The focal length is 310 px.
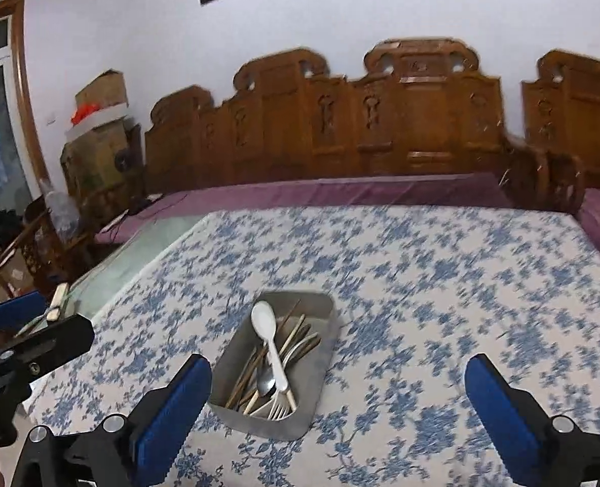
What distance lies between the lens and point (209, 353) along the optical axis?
45.1 cm

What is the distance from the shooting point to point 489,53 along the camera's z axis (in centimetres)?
101.9

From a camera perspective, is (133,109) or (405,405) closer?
(405,405)

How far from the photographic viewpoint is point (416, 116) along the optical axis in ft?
4.069

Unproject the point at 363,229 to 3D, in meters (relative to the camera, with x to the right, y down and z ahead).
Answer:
(0.143, -0.033, 0.703)

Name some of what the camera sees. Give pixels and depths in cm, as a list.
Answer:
- grey metal tray (326, 342): 38.3 cm
- white spoon (269, 340): 40.1 cm
- fork (278, 409): 32.6 cm

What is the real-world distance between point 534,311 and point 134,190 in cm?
216.8

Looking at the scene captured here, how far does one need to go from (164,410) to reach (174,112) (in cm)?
204.4

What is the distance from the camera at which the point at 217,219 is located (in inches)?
37.13

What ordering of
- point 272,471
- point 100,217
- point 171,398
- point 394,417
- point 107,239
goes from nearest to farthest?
point 171,398 < point 272,471 < point 394,417 < point 107,239 < point 100,217

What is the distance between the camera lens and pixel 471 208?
70.0cm

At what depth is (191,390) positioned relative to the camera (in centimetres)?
9.6

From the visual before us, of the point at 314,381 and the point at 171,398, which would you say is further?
the point at 314,381

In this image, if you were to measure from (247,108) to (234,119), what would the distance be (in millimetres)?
101

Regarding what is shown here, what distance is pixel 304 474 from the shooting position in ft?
0.849

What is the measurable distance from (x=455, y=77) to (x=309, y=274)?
3.812 ft

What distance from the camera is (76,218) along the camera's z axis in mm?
1611

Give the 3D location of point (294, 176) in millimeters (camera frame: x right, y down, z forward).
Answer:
(-33, -334, 1546)
